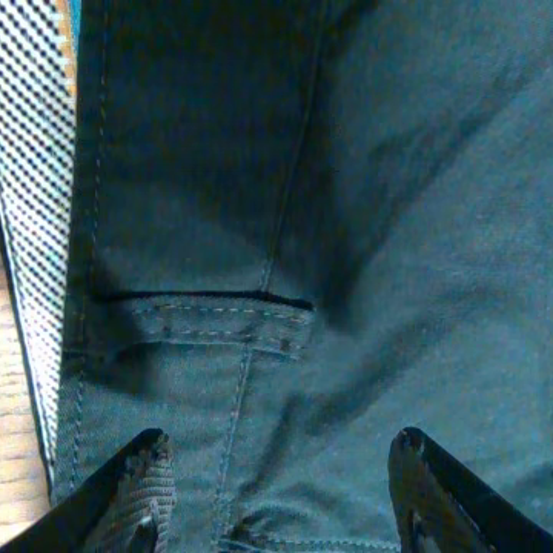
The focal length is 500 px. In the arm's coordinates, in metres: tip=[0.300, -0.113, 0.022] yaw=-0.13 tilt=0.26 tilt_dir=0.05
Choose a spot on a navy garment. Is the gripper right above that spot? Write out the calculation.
Navy garment: pixel (421, 212)
Spot straight below the gripper: (246, 359)
Error right in the picture ≈ 0.044 m
Error up in the picture ≈ 0.035 m
Picture right, in the arm's axes = (cos(yaw), sin(yaw)) = (cos(-0.13), sin(-0.13)) = (0.992, -0.130)
Picture up, in the arm's axes = (-sin(yaw), cos(yaw)) = (0.130, 0.992)
Move = error right * picture right + error up * picture up = 0.044 * (0.992, -0.130) + 0.035 * (0.130, 0.992) = (0.048, 0.029) m
Target = tip + move = (0.300, -0.113) + (0.048, 0.029) = (0.348, -0.084) m
Distance to move = sqrt(0.048^2 + 0.029^2) = 0.056 m
Lined up (within 0.02 m)? 0.056 >= 0.02, so no
